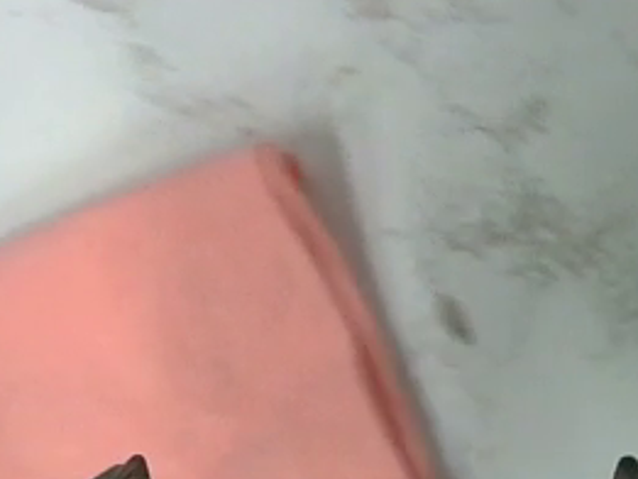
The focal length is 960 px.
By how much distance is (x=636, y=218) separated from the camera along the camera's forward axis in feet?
0.696

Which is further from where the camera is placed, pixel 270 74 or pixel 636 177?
pixel 270 74

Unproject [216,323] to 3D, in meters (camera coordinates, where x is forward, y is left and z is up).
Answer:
(0.242, 0.025, -0.021)

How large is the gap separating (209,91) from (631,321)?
0.117 metres

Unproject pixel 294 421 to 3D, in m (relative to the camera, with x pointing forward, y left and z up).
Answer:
(0.234, 0.006, -0.045)

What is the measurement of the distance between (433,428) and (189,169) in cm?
8.8

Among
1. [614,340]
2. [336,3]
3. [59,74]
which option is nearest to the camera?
[614,340]

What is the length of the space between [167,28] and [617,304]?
0.129 m

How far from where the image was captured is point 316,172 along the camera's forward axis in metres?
0.236

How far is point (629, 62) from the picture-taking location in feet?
0.704

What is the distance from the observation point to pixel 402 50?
23.1cm

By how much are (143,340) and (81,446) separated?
0.034 m

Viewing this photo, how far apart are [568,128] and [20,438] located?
16.3 cm

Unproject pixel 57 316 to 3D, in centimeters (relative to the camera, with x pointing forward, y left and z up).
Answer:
(25.6, 6.8, -2.1)

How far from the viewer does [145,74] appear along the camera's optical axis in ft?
0.823

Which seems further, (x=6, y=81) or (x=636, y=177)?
(x=6, y=81)

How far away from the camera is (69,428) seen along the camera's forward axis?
25.4 centimetres

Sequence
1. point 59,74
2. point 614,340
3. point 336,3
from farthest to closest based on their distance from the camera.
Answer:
point 59,74, point 336,3, point 614,340

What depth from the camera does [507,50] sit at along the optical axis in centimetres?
22.3

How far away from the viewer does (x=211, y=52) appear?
24.5 centimetres

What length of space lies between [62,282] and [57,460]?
47mm

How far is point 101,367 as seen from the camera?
0.825 ft

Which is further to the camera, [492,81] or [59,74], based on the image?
[59,74]
